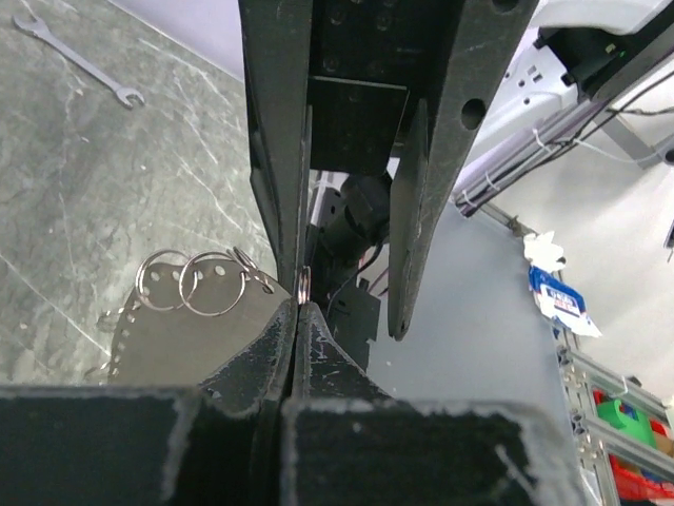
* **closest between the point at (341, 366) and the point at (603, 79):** The point at (341, 366)
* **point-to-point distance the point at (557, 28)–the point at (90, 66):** 529 millimetres
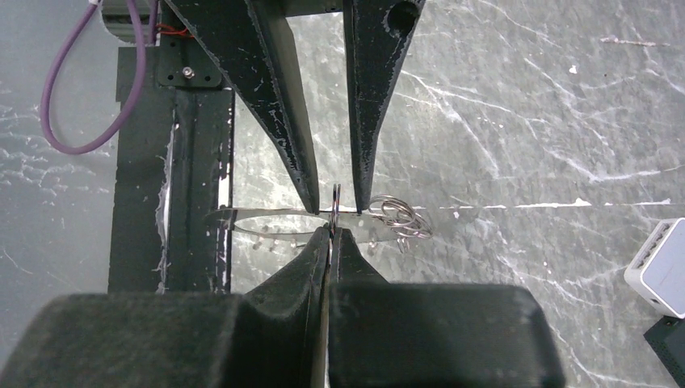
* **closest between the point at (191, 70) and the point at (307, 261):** The point at (307, 261)
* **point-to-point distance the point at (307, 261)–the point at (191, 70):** 364 millimetres
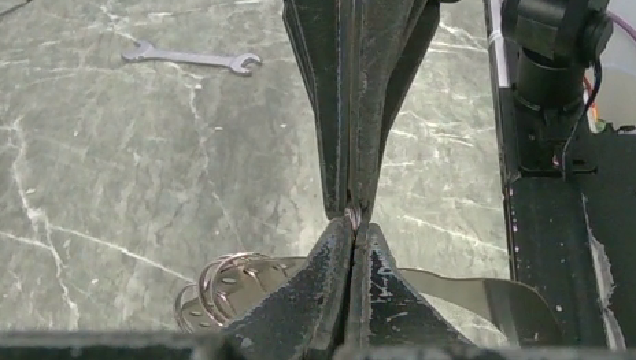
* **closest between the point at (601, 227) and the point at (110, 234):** The point at (601, 227)
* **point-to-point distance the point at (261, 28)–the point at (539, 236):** 416 millimetres
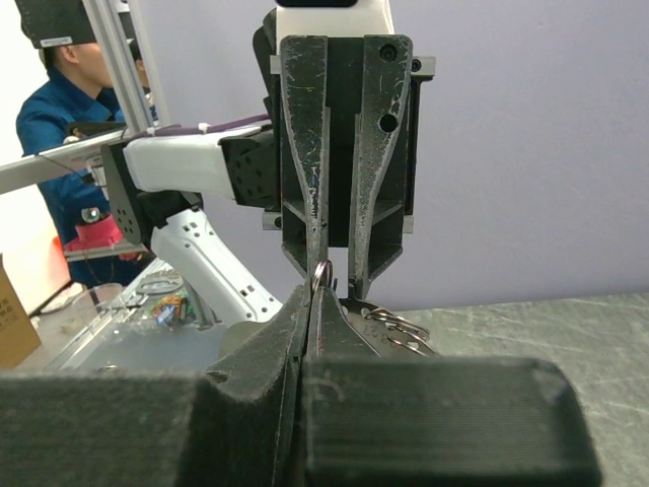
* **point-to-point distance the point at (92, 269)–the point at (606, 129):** 1378 millimetres
